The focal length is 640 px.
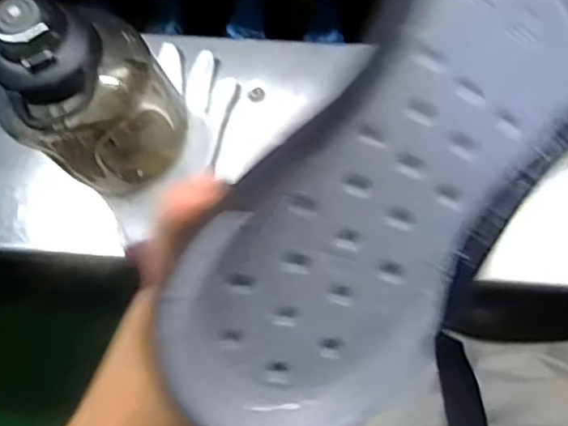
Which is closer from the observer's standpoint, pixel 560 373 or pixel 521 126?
pixel 521 126

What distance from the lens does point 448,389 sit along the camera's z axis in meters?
0.57

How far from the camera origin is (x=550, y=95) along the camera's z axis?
263 mm

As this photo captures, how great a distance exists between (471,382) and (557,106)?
0.36 meters

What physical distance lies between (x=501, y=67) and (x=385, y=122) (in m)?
0.06

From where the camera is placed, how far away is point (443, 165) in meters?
0.26

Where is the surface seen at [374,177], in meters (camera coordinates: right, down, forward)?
(0.038, -0.015, 0.260)

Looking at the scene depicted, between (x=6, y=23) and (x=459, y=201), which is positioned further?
(x=6, y=23)

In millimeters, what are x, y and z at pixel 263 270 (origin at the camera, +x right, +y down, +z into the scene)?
(-7, 21, 266)

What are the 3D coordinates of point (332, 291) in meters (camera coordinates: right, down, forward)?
(0.021, 0.031, 0.272)

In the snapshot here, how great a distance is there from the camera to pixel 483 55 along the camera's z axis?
10.07 inches

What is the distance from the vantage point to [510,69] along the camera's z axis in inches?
10.21

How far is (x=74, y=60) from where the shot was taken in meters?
0.47

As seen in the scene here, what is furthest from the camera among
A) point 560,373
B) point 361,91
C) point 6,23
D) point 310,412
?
point 560,373

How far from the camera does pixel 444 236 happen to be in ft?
0.88

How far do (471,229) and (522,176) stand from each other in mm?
31

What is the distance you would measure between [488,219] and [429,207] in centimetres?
2.6

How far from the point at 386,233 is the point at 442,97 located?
0.06 metres

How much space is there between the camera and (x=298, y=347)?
10.80 inches

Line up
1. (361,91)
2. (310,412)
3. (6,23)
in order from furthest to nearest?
(6,23), (310,412), (361,91)

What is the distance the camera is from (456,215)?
266 mm

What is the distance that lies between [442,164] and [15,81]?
13.02 inches
